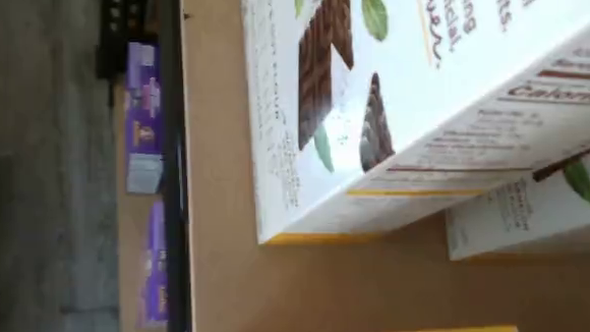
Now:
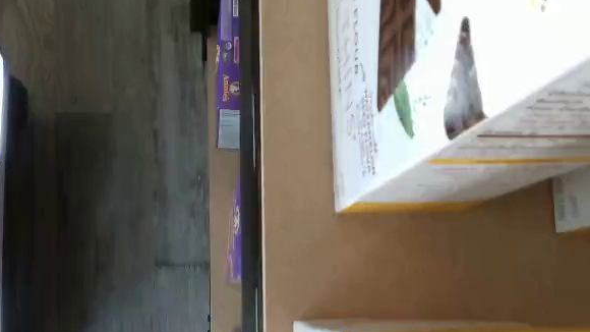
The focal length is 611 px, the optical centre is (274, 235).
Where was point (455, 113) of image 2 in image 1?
[368, 151]
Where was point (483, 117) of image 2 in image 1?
[392, 153]
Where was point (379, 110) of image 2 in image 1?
[301, 149]
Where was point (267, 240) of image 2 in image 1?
[195, 272]
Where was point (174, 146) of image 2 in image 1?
[81, 190]
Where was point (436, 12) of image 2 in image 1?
[350, 67]
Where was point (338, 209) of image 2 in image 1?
[261, 241]
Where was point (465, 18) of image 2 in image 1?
[375, 73]
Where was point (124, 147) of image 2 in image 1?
[27, 191]
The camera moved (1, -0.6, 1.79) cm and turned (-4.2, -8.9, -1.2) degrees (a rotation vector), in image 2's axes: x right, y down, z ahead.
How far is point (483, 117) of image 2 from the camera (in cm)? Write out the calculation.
Same point in image 1: (392, 153)
Lens distortion: small
Corrected for the turn = (392, 153) rotated by (4.2, 8.9, 1.2) degrees = (499, 106)
Parallax in x = 499 - 483 = 16 px
Pixels from centre = 499 - 274 = 225 px
Depth = (focal length · move right - pixels from centre · move ahead) / parallax = (611 · 1 - 225 · 1.79) / 16 = (611 - 402.75) / 16 = 208.25 / 16 = 13.0 cm
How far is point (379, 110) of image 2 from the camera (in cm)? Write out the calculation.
Same point in image 1: (301, 149)
Lens distortion: small
Corrected for the turn = (301, 149) rotated by (4.2, 8.9, 1.2) degrees = (401, 102)
Parallax in x = 401 - 379 = 22 px
Pixels from centre = 401 - 274 = 127 px
Depth = (focal length · move right - pixels from centre · move ahead) / parallax = (611 · 1 - 127 · 1.79) / 22 = (611 - 227.33) / 22 = 383.67 / 22 = 17.4 cm
